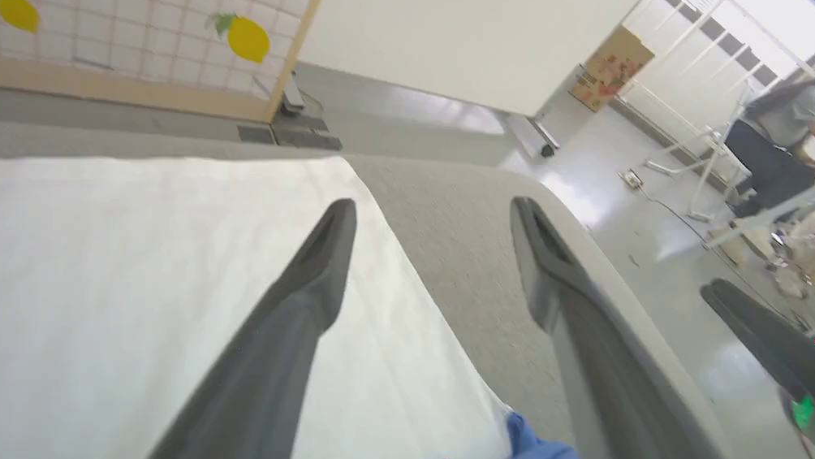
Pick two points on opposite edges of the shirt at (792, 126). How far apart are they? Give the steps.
Real size: about 19.7 cm
Edges: (782, 104), (799, 140)
Size in pixels = sqrt((799 - 782)^2 + (140 - 104)^2) = 40 px
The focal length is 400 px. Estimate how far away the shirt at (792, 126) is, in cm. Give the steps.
Depth = focal length * real size / size in pixels = 400 * 19.7 / 40 = 197.0 cm
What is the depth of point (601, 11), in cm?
142.3
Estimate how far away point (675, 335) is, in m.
1.37
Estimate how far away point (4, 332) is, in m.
0.17
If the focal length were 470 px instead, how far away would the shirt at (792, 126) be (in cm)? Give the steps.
Depth = focal length * real size / size in pixels = 470 * 19.7 / 40 = 231.5 cm
